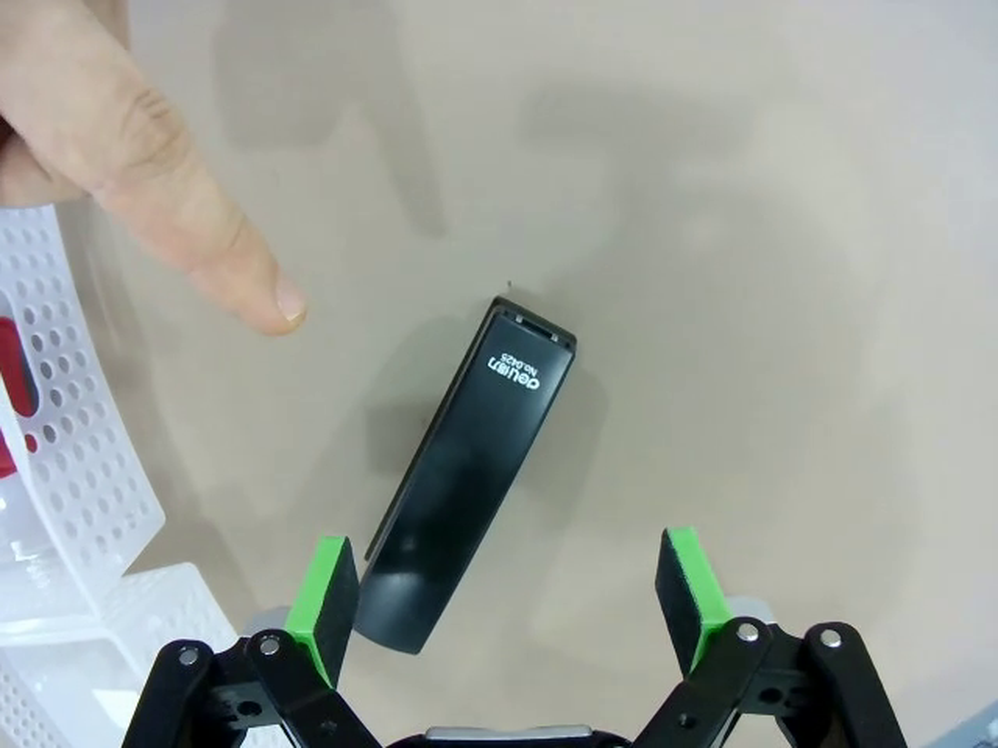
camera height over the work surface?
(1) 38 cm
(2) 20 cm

2

